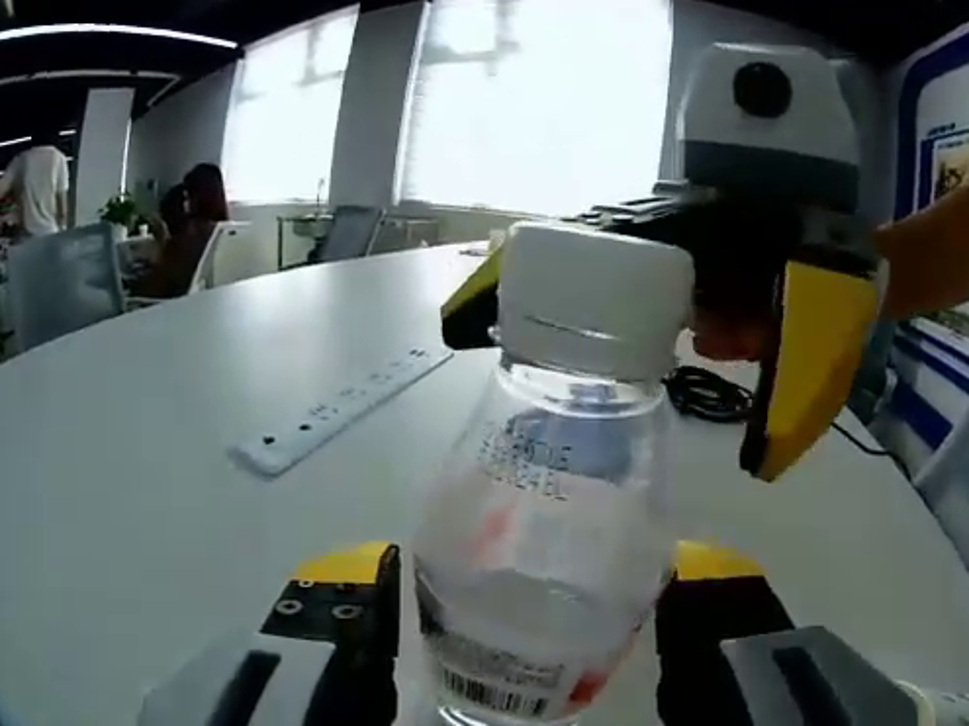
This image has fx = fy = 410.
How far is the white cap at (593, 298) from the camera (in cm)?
5.8
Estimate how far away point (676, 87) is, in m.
1.917
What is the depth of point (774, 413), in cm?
6.9
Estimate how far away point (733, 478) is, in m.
0.310
